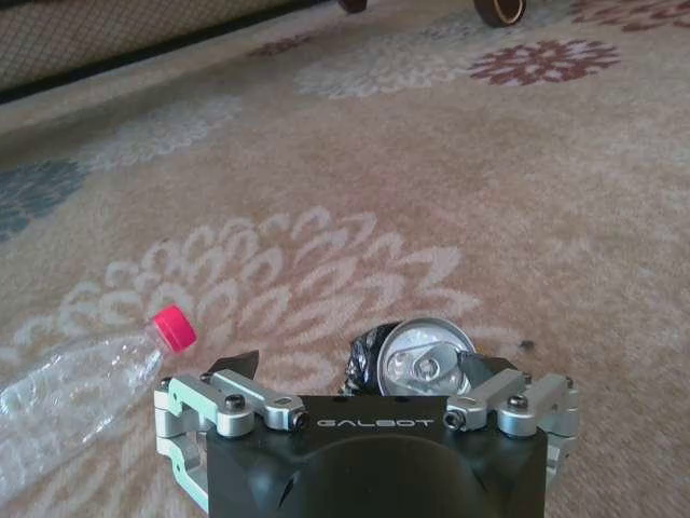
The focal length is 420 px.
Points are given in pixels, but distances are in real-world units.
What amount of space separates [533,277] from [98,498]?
12.32 inches

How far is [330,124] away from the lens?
0.619m

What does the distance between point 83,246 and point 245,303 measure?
0.270 metres

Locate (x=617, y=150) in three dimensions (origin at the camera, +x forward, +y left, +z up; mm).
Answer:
(406, -270, 108)

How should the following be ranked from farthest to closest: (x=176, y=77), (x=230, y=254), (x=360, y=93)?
(x=176, y=77)
(x=360, y=93)
(x=230, y=254)

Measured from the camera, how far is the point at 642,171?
1.218 feet

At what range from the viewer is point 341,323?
311 millimetres

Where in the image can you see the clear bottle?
(76, 394)

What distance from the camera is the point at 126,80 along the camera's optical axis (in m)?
1.304

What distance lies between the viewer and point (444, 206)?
0.396 metres

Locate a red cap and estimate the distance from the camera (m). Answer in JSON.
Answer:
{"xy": [174, 328], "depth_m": 0.284}

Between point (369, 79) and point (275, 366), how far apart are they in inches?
24.31

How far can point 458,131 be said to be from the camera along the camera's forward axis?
0.514 meters

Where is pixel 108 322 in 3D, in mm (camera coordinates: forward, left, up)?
(369, 205, -54)

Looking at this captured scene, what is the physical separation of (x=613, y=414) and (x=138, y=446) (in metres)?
0.277

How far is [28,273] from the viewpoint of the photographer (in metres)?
0.469

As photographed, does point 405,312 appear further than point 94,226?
No

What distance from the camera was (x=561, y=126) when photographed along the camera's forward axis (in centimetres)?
46.7

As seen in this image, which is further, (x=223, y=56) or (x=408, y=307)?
(x=223, y=56)
